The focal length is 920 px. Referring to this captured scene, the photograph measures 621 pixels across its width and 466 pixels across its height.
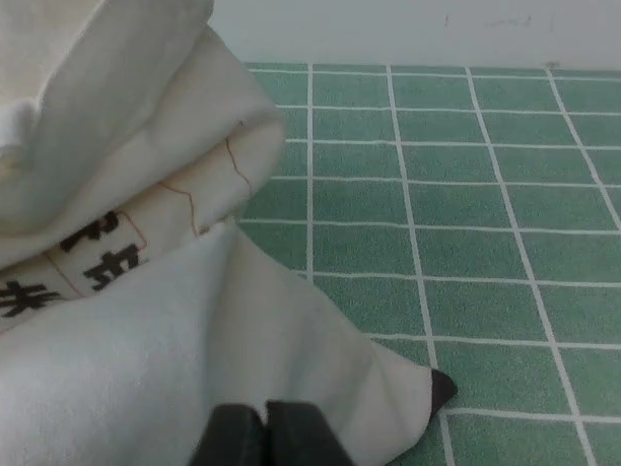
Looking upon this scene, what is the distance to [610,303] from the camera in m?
0.485

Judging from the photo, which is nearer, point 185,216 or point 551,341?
point 185,216

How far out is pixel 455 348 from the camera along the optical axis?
0.450 metres

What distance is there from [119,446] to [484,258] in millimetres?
304

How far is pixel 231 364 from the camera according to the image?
0.297 meters

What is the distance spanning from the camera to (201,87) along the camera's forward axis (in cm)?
32.2

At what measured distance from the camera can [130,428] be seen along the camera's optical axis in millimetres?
242

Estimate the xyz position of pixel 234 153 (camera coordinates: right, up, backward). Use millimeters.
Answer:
(-27, 29, -331)

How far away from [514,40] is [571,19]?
38 millimetres

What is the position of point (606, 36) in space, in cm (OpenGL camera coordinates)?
(19.9, 13.4, -64.9)

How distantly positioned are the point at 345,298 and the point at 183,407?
220 millimetres

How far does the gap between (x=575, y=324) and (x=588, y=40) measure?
0.260 meters

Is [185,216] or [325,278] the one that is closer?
[185,216]

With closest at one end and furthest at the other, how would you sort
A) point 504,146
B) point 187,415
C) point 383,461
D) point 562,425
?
1. point 562,425
2. point 187,415
3. point 383,461
4. point 504,146

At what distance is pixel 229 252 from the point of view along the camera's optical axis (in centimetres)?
30.9

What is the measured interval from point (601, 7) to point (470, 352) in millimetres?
301

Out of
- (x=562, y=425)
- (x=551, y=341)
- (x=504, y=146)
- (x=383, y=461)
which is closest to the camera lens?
(x=562, y=425)

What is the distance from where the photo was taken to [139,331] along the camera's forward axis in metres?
0.257

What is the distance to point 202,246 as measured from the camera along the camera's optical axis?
295mm

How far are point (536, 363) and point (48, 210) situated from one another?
0.268 metres

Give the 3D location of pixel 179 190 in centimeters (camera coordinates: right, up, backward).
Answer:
(-4.5, 1.5, -31.5)

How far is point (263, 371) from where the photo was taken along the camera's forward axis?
0.310 meters

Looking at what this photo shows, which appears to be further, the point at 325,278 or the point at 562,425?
the point at 325,278
